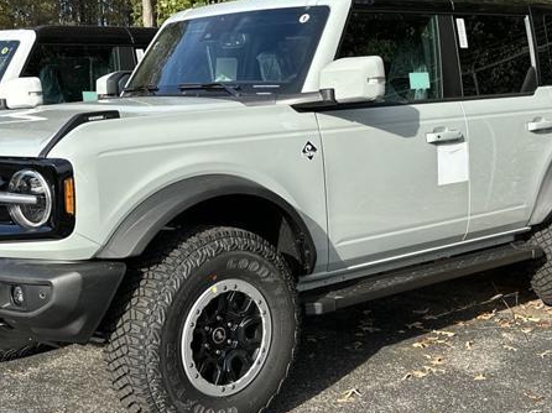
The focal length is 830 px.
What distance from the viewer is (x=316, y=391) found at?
424cm

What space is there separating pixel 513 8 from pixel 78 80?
3.49 metres

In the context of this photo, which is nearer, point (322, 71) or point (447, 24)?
point (322, 71)

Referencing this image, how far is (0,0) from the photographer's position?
24333mm

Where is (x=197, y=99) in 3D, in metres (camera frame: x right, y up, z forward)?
(-0.40, 0.54, 4.17)

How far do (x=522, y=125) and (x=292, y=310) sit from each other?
206cm

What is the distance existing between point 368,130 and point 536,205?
61.8 inches

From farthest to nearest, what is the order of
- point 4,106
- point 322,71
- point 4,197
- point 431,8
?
point 4,106, point 431,8, point 322,71, point 4,197

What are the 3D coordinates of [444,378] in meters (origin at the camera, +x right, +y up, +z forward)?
(0.88, -0.90, 4.35)

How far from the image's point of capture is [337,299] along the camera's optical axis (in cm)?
401

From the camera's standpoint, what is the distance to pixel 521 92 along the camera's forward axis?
16.7 ft

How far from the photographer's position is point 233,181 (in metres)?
3.57

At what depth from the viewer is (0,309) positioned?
128 inches

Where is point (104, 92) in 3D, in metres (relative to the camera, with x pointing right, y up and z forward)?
(-1.10, 0.74, 5.32)

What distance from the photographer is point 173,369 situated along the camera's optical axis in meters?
3.42

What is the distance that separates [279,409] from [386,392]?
576mm

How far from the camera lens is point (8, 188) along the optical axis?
10.8ft

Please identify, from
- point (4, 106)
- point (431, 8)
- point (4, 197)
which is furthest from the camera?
point (4, 106)

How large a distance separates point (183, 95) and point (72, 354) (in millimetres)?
1714

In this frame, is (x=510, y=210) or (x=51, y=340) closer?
(x=51, y=340)

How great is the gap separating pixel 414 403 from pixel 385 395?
171 mm

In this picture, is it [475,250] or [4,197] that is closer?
[4,197]

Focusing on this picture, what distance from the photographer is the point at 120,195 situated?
3281 millimetres
